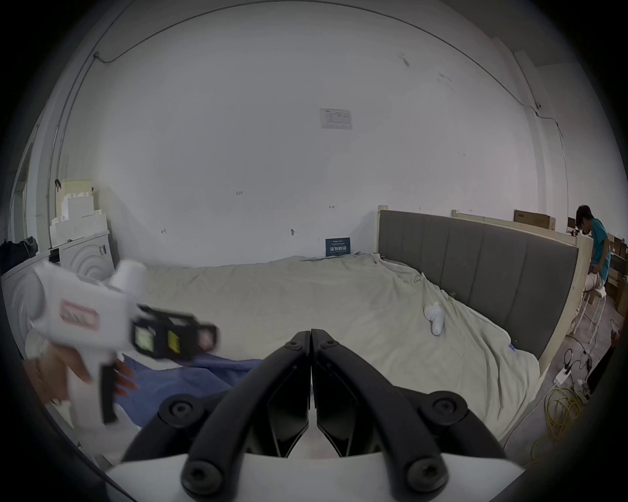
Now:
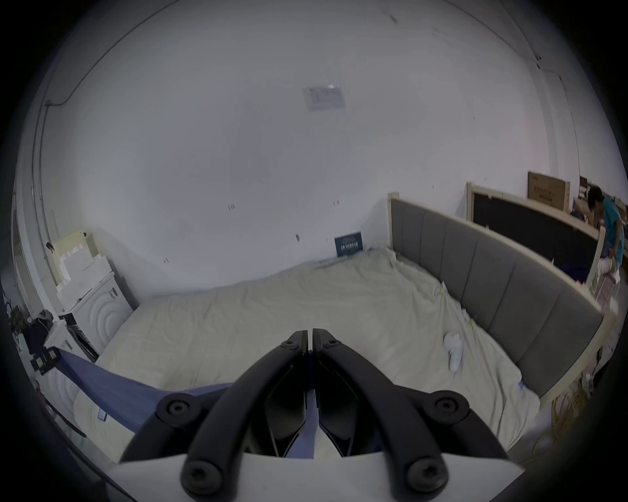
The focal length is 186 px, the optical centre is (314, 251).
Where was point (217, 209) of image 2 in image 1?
[226, 191]
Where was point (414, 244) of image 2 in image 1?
[397, 245]
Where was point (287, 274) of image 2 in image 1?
[277, 262]
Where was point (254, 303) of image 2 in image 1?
[241, 277]
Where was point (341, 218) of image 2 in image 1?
[334, 221]
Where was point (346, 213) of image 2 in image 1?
[339, 217]
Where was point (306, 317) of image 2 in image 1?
[291, 288]
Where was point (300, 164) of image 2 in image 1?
[307, 168]
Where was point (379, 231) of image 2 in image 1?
[367, 241]
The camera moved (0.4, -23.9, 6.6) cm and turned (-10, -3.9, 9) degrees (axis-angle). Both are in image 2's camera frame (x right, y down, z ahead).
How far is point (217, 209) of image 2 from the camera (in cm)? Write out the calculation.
Same point in image 1: (226, 191)
Lens distortion: too large to triangulate
Depth ≈ 99.8 cm
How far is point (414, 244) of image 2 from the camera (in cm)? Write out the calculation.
Same point in image 1: (397, 245)
Lens distortion: too large to triangulate
Depth ≈ 83.0 cm
